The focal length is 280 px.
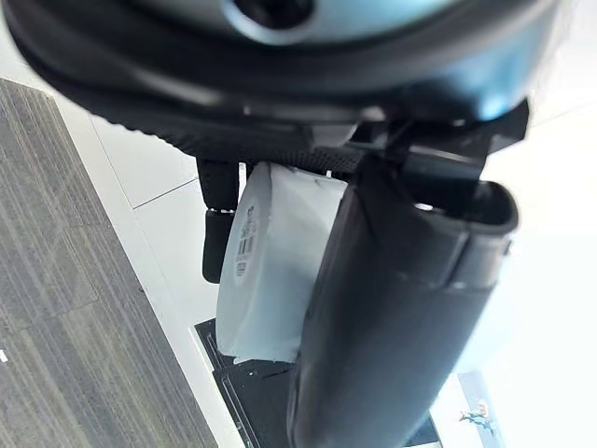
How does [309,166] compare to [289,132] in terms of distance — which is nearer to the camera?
[289,132]

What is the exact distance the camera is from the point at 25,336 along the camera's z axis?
662 mm

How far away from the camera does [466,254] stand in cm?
4.6

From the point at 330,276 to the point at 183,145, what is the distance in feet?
0.243

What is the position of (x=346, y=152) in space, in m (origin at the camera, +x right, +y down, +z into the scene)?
(0.012, -0.028, 0.094)

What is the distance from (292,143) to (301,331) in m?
0.052

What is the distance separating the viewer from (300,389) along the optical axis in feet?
0.241

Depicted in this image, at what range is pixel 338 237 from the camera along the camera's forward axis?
61 mm

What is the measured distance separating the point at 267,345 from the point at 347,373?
0.103ft

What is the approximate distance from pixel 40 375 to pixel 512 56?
0.977 m

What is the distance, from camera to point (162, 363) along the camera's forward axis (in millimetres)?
965

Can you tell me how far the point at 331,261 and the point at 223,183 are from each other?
90 millimetres

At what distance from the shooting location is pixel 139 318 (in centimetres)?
95.1

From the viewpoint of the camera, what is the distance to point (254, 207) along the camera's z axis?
9.9 centimetres

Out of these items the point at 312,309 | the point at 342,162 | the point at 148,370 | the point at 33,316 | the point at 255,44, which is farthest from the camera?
the point at 148,370

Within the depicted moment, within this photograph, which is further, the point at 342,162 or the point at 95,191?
the point at 95,191

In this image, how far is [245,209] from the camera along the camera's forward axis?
4.31 inches

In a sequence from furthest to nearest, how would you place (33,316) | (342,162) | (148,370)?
(148,370) → (33,316) → (342,162)

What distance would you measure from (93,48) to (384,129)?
4.9 cm

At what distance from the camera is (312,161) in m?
0.102

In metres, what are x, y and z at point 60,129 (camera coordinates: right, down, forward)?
(-0.841, -0.358, 0.945)

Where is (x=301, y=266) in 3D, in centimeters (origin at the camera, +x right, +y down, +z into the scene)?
(-0.3, 0.9, 8.0)

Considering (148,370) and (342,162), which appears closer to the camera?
(342,162)
